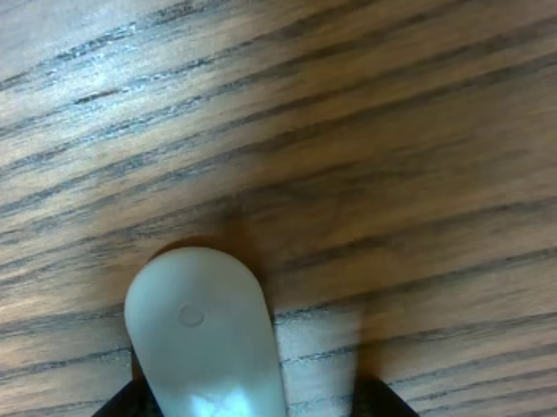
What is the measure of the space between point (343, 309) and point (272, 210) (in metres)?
0.022

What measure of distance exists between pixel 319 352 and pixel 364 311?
0.037 ft

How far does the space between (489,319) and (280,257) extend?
3.8 cm

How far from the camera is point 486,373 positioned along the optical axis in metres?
0.094

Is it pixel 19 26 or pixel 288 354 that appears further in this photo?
pixel 288 354

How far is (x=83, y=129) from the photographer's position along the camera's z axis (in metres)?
0.073

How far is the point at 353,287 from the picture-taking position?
0.086 metres

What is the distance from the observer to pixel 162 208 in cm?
7.8

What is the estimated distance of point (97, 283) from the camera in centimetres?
8.3

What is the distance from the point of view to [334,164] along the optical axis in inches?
3.03

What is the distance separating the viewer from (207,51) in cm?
7.0

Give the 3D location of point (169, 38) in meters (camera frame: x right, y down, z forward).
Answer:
(-0.015, -0.023, 0.069)

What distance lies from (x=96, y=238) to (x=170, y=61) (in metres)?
0.030

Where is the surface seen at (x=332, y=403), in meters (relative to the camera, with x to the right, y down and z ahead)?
(0.010, 0.036, 0.096)

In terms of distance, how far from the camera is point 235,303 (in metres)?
0.079

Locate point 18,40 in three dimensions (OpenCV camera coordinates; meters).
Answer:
(-0.035, -0.023, 0.068)

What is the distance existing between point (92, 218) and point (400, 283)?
0.051 m

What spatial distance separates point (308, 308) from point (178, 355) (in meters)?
0.023

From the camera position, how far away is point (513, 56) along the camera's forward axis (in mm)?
72
